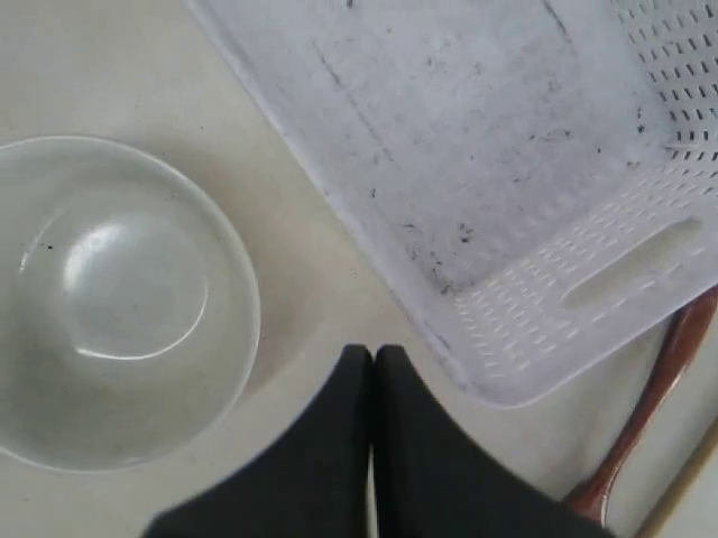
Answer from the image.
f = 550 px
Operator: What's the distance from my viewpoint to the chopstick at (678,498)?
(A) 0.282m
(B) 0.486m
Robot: A
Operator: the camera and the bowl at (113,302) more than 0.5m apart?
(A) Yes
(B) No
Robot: B
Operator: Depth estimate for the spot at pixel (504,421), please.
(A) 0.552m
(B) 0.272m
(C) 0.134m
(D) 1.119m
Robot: B
